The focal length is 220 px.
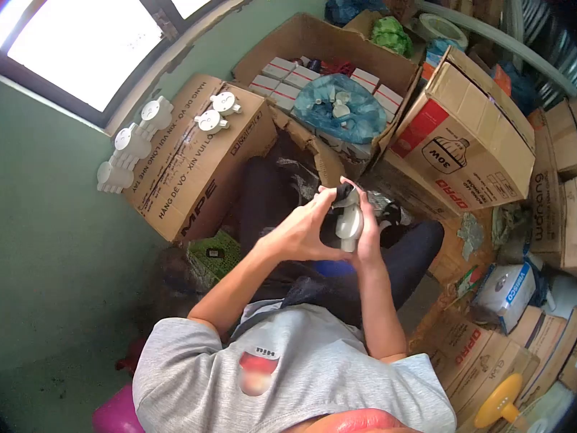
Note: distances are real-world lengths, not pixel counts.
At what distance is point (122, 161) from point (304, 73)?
840 millimetres

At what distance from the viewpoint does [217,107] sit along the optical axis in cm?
53.9

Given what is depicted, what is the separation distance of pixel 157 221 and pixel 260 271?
1.246ft

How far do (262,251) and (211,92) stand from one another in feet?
1.672

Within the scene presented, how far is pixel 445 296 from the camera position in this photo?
102.7 cm

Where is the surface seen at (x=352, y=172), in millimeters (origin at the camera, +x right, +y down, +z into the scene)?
(307, -210, 1018)

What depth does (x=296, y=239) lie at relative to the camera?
0.372 m

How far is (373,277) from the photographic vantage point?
1.197 feet

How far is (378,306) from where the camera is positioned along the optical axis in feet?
1.223

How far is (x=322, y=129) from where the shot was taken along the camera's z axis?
0.802m

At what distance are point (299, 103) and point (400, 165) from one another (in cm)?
45.2

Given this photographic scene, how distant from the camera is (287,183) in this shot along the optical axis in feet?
3.617

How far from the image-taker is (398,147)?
694 mm

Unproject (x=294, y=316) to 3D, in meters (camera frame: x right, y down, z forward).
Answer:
(0.011, 0.174, 0.362)

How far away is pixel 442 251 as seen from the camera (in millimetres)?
1026

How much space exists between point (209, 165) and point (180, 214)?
0.506ft

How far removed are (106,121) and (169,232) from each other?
417 millimetres

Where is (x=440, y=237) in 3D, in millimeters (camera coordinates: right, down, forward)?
(470, 63, 569)
